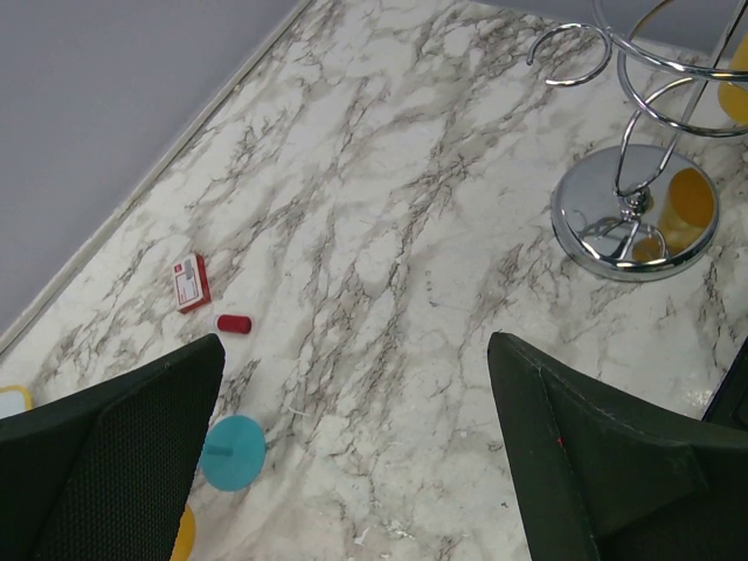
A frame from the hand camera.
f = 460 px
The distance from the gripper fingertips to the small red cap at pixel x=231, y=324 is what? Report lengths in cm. 40
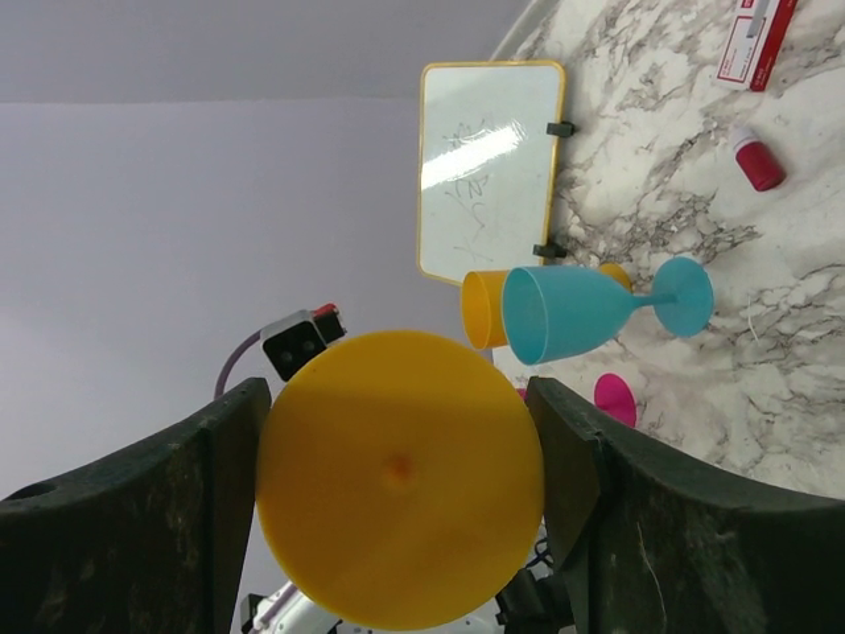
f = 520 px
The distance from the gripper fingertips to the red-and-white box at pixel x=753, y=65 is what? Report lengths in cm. 39
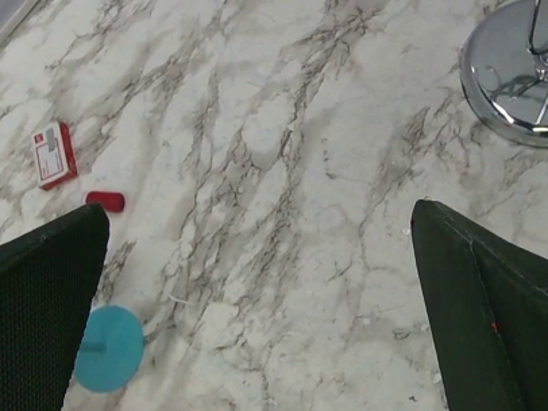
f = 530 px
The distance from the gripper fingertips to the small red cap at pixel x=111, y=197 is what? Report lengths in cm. 41
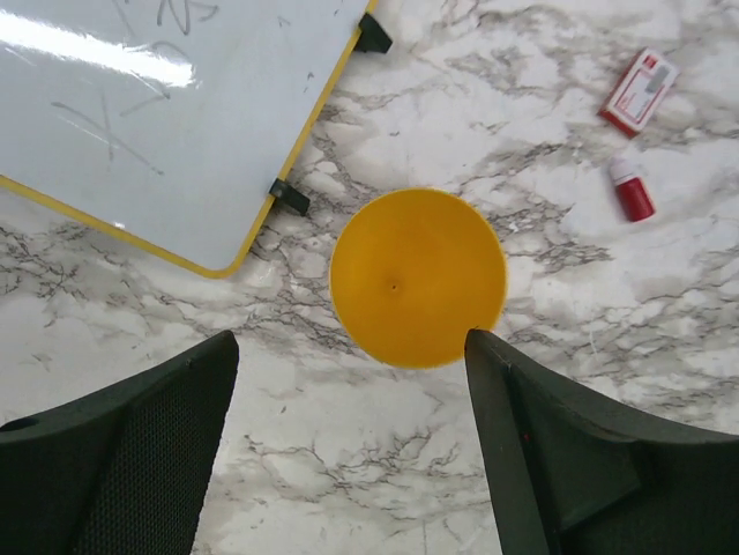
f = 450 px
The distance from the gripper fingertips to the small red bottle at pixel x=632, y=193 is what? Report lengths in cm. 33
